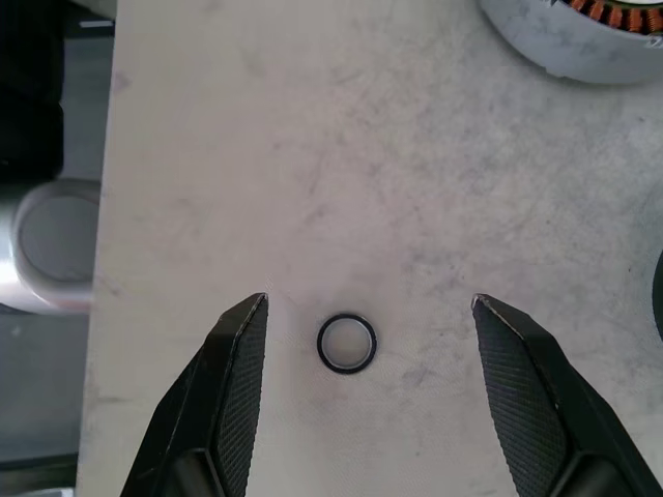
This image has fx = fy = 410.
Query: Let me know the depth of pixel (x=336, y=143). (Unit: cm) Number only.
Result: 14.7
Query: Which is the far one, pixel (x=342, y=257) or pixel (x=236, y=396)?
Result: pixel (x=342, y=257)
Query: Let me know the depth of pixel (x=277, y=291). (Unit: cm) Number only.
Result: 14.2
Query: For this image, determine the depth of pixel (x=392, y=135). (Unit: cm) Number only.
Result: 14.6
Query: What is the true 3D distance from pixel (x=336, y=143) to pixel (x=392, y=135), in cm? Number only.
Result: 2.0
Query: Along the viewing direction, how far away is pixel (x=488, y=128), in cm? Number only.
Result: 14.4
